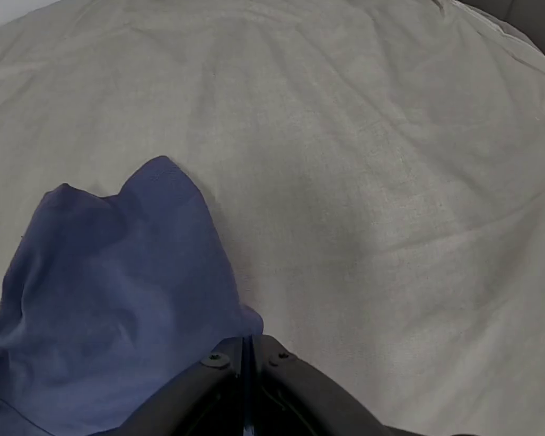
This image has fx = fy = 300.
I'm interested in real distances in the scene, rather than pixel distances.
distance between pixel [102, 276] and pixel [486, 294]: 10 in.
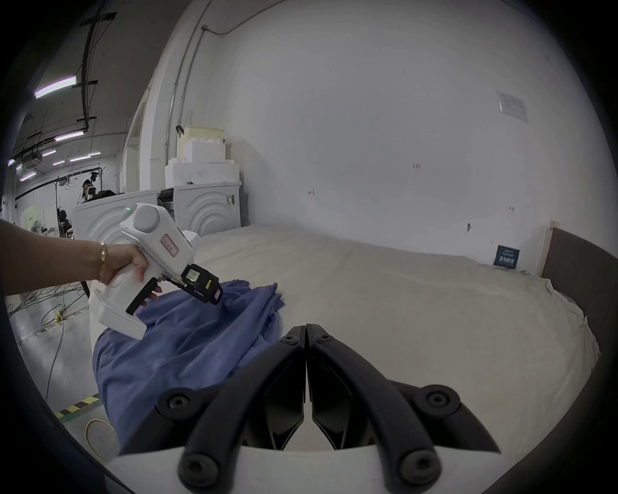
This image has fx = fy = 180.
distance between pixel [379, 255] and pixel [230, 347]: 28 in.
